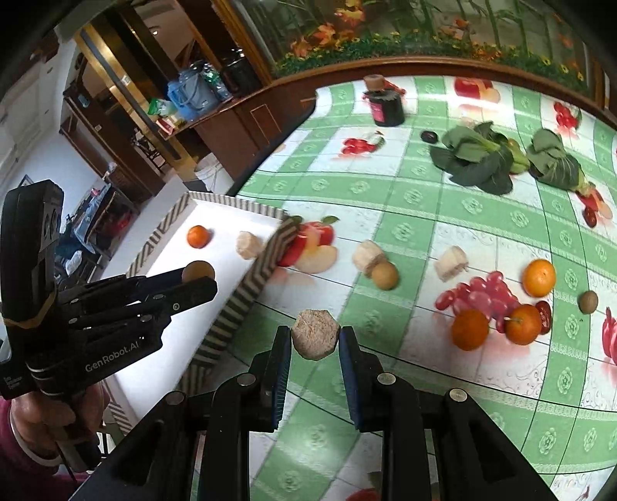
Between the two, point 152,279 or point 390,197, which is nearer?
point 152,279

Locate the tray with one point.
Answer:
[247, 297]

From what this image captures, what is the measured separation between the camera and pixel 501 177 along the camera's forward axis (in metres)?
0.202

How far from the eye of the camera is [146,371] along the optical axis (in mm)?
240

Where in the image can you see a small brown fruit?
(588, 301)

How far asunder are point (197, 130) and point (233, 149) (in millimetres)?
303

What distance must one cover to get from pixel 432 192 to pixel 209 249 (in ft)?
0.955

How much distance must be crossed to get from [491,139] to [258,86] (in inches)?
50.70

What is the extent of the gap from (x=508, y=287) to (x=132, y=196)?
4.183m

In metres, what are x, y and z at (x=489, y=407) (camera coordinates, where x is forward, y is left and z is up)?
(0.119, -0.134, -0.100)

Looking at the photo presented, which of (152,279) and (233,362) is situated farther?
(233,362)

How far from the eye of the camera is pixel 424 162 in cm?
26.3

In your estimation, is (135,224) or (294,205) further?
(135,224)

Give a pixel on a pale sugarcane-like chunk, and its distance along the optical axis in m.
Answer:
(314,334), 0.119 m

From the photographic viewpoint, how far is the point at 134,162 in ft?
8.019

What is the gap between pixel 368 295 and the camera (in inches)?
8.06

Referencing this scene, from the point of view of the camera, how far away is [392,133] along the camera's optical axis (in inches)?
12.57

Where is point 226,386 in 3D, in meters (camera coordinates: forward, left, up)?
(0.072, 0.029, -0.039)

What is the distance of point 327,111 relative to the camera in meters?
0.439

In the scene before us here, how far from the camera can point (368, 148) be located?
1.037 feet

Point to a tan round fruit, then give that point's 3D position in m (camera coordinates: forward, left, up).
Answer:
[385,274], at (0.187, -0.061, -0.001)
